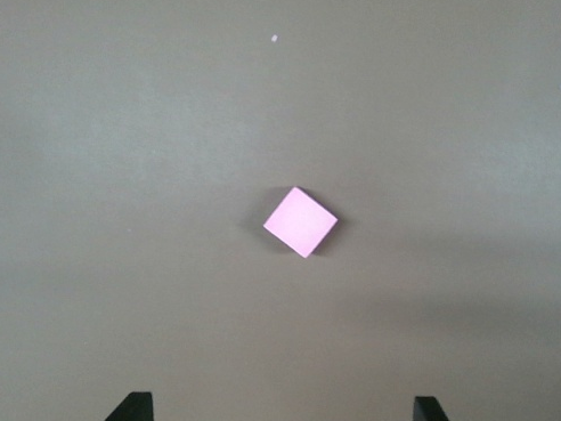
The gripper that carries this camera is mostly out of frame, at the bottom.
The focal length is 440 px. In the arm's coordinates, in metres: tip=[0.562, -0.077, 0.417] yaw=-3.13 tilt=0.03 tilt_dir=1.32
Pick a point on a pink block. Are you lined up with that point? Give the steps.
Pink block: pixel (299, 221)
Where the gripper would land: (306, 261)
Offset right in the picture: about -0.005 m
Offset up in the picture: about 0.055 m
Picture right, in the arm's axes = (cos(yaw), sin(yaw)) = (cos(-3.13), sin(-3.13)) = (-1.000, -0.012)
Picture up, in the arm's axes = (-sin(yaw), cos(yaw)) = (0.012, -1.000)
Move = offset right * picture right + offset up * picture up = -0.005 * (-1.000, -0.012) + 0.055 * (0.012, -1.000) = (0.006, -0.055) m
Goal = tip + move = (0.562, -0.077) + (0.006, -0.055) = (0.568, -0.132) m
Distance to move = sqrt(0.006^2 + (-0.055)^2) = 0.055 m
Lined up (within 0.02 m)? 0.055 >= 0.02, so no
